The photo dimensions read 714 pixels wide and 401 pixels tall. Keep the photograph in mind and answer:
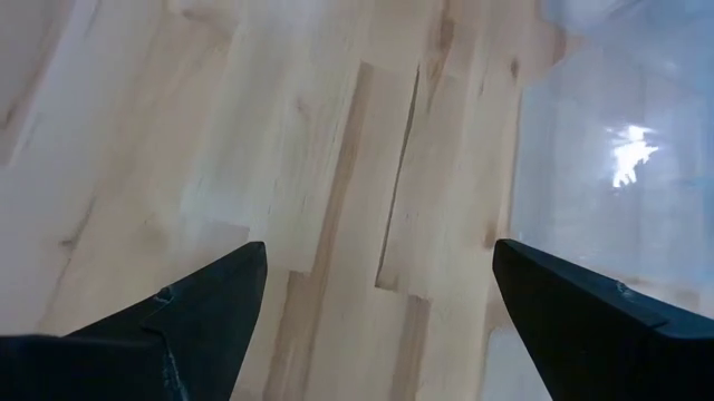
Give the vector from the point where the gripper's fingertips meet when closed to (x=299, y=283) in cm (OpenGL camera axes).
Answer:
(-4.5, -3.5, -12.1)

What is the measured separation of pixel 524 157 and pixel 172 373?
0.962 ft

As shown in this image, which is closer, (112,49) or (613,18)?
(112,49)

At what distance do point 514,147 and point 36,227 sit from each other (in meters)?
0.322

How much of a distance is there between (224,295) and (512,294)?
0.080m

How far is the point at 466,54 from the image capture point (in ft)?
0.953

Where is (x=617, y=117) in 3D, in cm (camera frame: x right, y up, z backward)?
(24.0, 7.4, -32.8)

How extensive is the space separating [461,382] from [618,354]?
20.9cm

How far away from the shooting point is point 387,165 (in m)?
0.258

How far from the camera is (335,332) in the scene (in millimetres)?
232

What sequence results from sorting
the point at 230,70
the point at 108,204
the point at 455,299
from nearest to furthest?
the point at 108,204, the point at 230,70, the point at 455,299

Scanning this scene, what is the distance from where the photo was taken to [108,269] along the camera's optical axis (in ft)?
0.664

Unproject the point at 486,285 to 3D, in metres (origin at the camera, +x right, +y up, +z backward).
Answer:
(0.097, -0.064, -0.267)

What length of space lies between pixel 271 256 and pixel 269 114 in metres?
0.093

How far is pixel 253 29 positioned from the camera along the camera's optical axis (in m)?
0.244

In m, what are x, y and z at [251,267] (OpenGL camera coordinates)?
(-0.026, -0.018, -0.092)

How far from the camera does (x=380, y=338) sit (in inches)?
9.45

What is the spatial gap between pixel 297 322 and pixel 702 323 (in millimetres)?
198

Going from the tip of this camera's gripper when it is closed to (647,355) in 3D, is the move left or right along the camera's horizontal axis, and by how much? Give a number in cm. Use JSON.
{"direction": "right", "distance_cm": 4.0}

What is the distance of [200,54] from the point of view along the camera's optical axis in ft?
0.761

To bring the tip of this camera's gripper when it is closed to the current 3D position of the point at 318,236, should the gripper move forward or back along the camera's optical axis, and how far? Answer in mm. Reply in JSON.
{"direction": "forward", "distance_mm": 129}

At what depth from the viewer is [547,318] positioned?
3.49 inches

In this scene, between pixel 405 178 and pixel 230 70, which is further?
pixel 405 178

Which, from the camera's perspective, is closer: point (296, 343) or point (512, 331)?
point (296, 343)

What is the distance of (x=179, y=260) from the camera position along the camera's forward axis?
21.3 cm

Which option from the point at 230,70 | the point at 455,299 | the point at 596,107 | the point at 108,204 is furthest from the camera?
the point at 596,107

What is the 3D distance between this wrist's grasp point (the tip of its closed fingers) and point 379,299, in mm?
143
